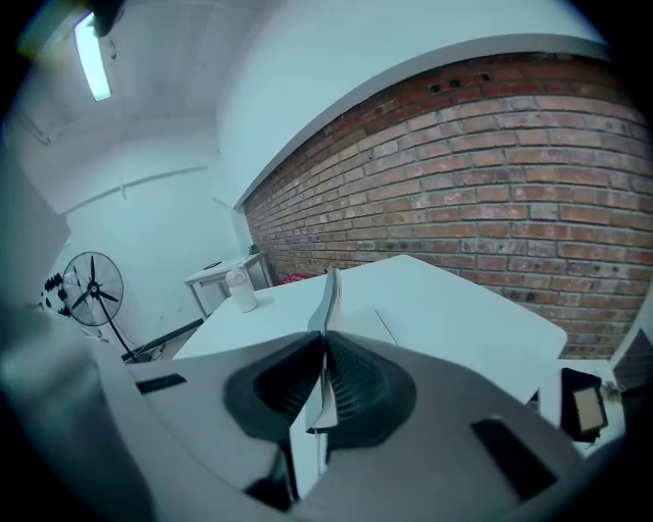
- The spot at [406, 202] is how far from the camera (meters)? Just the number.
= 0.556
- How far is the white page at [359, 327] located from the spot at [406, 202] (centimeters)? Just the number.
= 51.8
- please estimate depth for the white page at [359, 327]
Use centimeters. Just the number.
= 28.4
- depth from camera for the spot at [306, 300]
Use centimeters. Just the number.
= 45.3
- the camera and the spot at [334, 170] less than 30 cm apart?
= no
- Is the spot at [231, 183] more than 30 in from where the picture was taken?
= yes
